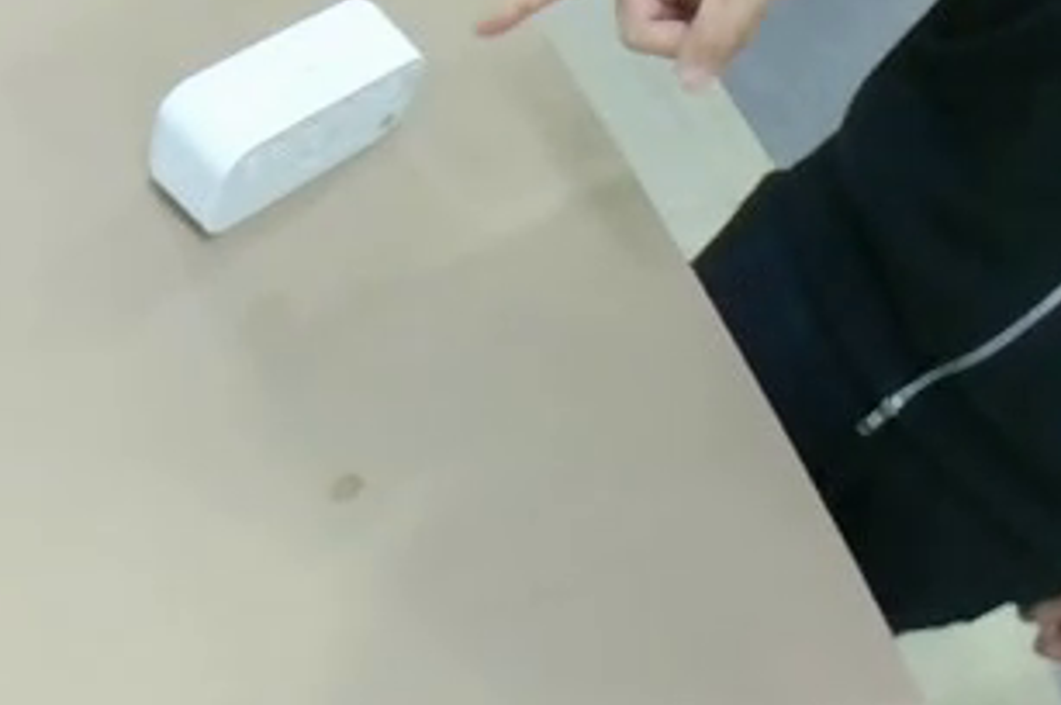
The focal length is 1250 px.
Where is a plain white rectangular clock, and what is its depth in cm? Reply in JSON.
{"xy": [285, 112], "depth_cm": 55.1}
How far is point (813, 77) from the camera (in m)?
2.143
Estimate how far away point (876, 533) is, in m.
0.756
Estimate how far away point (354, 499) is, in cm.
55.8
